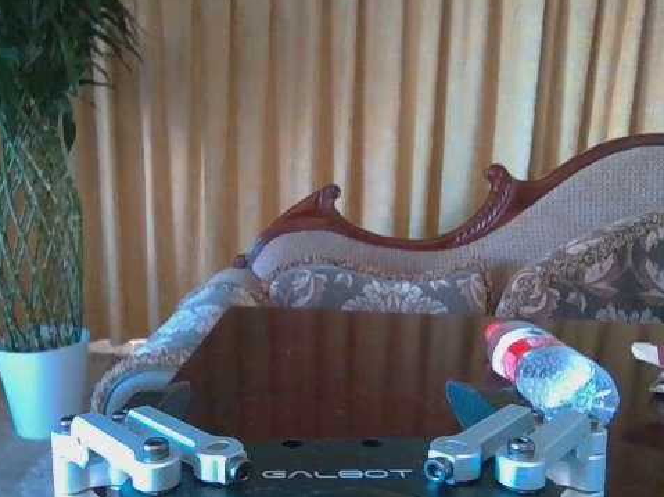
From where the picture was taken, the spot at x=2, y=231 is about 1.78 m away.
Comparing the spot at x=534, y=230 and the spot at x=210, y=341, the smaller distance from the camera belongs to the spot at x=210, y=341.
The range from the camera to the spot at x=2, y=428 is 1.91 m.
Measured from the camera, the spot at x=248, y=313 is 0.76 m away.
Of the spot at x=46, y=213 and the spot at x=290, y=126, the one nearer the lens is the spot at x=46, y=213.
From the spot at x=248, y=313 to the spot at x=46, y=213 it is 1.47 m.
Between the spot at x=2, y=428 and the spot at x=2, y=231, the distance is 0.75 m.
